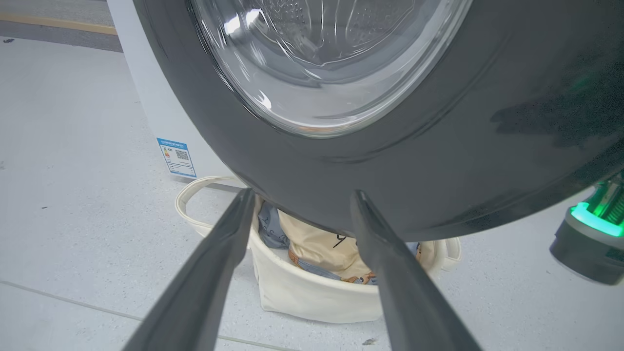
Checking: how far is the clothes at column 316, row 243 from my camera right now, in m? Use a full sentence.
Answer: Along the camera's viewing axis, the clothes at column 316, row 243 is 0.347 meters out.
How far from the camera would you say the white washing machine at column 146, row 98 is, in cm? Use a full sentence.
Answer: The depth of the white washing machine at column 146, row 98 is 43.2 centimeters.
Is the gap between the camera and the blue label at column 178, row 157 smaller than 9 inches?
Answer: No
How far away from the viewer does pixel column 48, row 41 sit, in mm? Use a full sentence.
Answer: The camera sees pixel column 48, row 41 at a depth of 1028 millimeters.
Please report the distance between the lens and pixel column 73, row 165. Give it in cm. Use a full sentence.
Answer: From the viewpoint of this photo, pixel column 73, row 165 is 60.4 centimeters away.
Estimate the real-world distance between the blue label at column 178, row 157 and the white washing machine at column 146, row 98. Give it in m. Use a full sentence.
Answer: The blue label at column 178, row 157 and the white washing machine at column 146, row 98 sit about 0.149 meters from each other.
